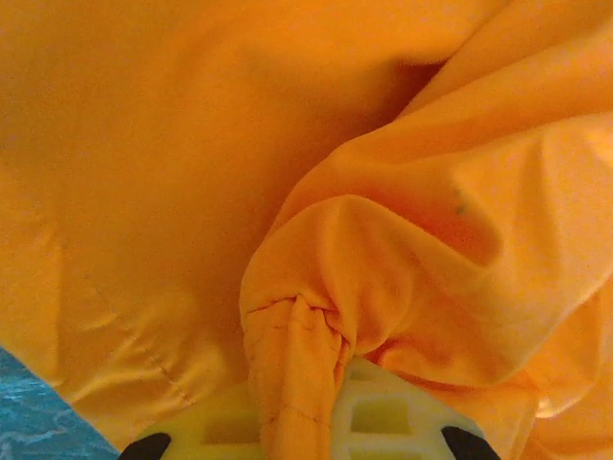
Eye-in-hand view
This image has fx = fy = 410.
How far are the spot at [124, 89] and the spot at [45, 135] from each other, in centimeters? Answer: approx 2.0 cm
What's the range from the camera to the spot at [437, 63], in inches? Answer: 4.4 in, roughly.
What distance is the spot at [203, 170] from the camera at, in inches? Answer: I'd estimate 3.9 in.
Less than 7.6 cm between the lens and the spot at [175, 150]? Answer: no
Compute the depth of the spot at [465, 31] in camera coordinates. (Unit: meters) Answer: Somewhere near 0.110 m.
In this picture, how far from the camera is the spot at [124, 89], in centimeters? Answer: The camera is 9.1 cm from the spot at [124, 89].
